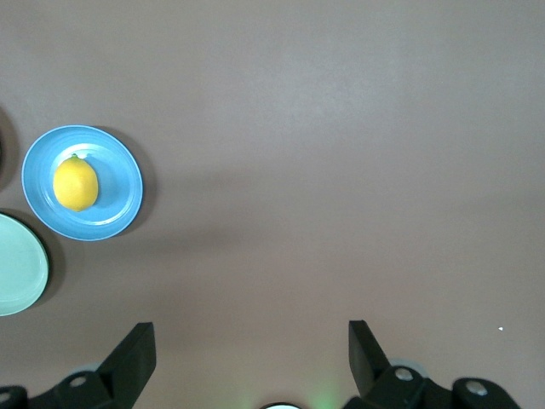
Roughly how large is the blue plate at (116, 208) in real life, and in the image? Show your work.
True size ≈ 19.9 cm
Opposite edges: (22, 183), (141, 183)
Apparent size = 141 − 22 = 119 px
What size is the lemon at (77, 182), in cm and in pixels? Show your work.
True size ≈ 7.5 cm
Opposite edges: (59, 201), (92, 168)
Apparent size = √((92 − 59)² + (201 − 168)²) = 47 px
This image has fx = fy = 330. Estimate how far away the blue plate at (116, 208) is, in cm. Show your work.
Distance from the camera = focal length × true size / apparent size = 330 × 19.9 / 119 = 55.2 cm
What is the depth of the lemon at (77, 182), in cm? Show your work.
Distance from the camera = focal length × true size / apparent size = 330 × 7.5 / 47 = 52.7 cm
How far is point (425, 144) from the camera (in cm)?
59.0
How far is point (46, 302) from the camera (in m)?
0.629
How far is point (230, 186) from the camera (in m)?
0.593
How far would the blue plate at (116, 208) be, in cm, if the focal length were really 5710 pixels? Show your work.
Distance from the camera = focal length × true size / apparent size = 5710 × 19.9 / 119 = 954.9 cm
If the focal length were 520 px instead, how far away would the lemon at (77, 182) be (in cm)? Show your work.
Distance from the camera = focal length × true size / apparent size = 520 × 7.5 / 47 = 83.0 cm
